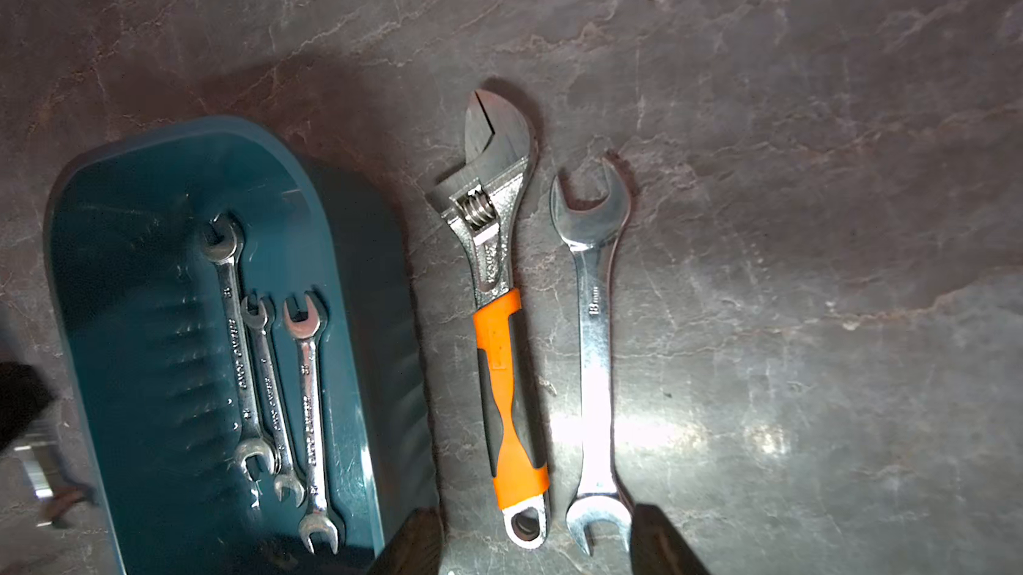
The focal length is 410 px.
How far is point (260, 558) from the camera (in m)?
0.262
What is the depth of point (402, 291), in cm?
19.8
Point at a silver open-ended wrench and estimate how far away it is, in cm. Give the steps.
Location: (592, 227)
Edges: (590, 208), (591, 523)
Size in pixels = √((591 − 590)² + (523 − 208)²) = 315 px
True size ≈ 13.9 cm
Distance = focal length × true size ÷ size in pixels = 410 × 13.9 ÷ 315 = 18.1 cm
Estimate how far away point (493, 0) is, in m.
0.183
